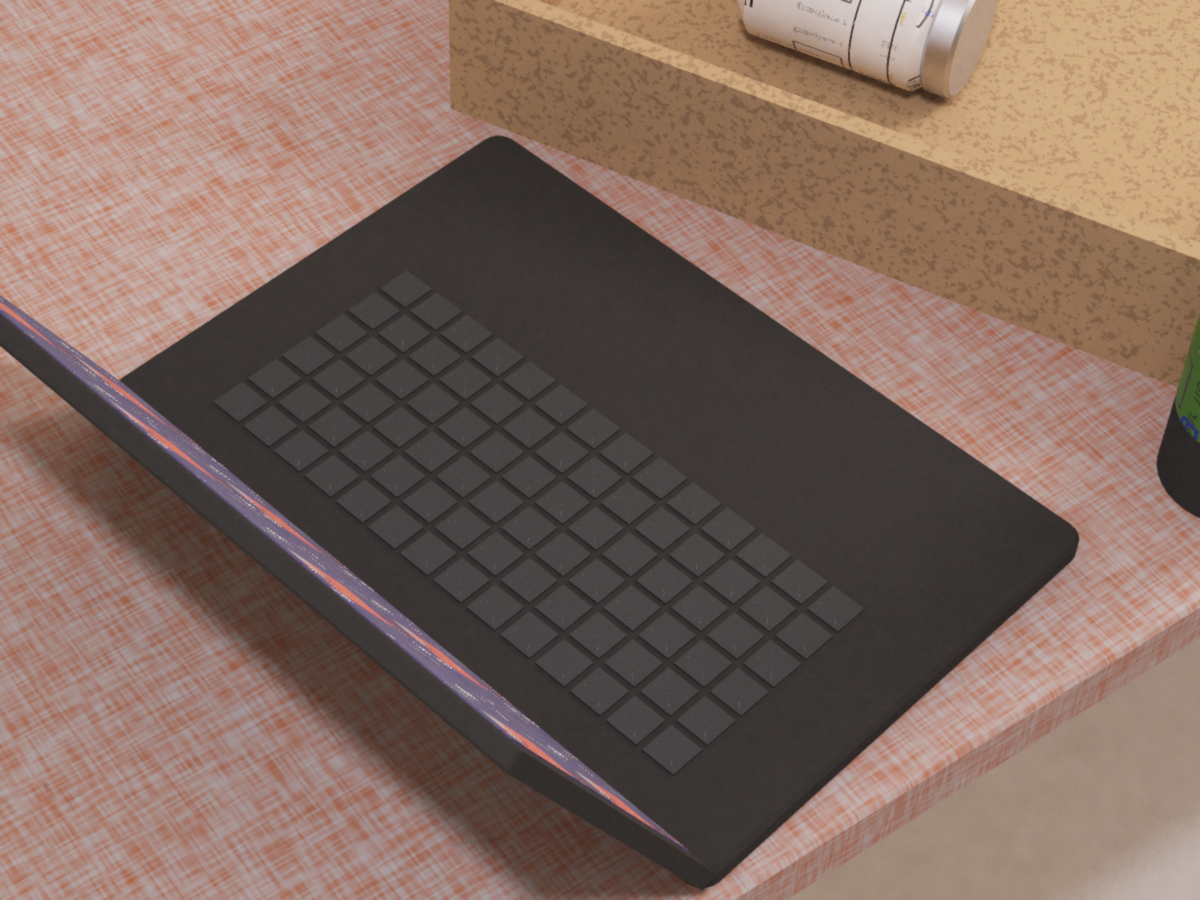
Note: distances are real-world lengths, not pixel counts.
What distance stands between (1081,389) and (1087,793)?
2.264 feet

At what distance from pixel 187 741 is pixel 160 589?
7.5 centimetres

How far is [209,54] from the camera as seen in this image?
1238 mm

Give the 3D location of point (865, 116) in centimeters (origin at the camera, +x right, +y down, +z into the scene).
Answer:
(12.6, -15.9, 121.9)

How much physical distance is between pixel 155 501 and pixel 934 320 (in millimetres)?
350

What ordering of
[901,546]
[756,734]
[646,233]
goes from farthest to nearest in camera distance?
[646,233] → [901,546] → [756,734]

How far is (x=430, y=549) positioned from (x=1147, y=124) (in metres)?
0.430

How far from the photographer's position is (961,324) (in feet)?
3.723

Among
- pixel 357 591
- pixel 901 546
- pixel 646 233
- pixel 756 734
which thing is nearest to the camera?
pixel 357 591

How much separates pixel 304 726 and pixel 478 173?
0.305m

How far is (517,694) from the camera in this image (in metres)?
0.981

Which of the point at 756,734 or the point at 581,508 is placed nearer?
the point at 756,734

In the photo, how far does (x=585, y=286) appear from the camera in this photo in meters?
1.126

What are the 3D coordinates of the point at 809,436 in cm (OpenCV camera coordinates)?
(8.8, -0.6, 107.2)

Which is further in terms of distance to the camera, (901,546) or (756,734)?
(901,546)

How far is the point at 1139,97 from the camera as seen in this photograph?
1234mm

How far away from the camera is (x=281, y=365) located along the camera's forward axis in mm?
1088

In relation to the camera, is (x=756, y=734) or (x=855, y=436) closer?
(x=756, y=734)

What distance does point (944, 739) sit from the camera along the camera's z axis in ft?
3.243

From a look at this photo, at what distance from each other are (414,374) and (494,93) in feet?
0.575

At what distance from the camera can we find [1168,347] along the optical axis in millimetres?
1101

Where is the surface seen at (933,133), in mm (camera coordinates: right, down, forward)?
(158, -150, 1213)

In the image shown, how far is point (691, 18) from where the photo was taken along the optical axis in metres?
1.262
